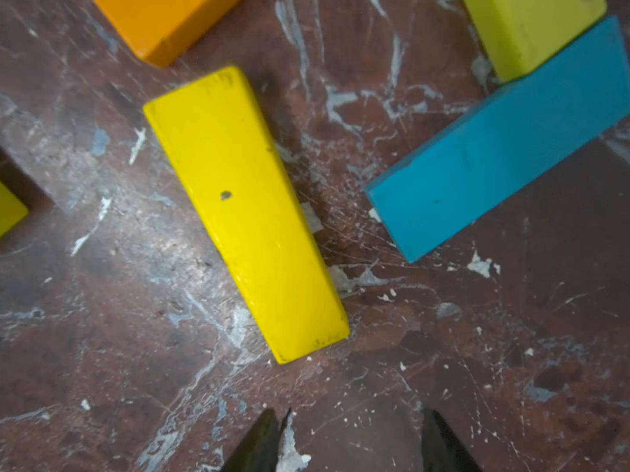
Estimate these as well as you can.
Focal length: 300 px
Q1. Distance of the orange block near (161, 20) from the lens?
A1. 79 millimetres.

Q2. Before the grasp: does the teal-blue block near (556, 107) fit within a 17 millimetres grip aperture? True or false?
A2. False.

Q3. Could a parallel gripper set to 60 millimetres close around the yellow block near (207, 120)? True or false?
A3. True.

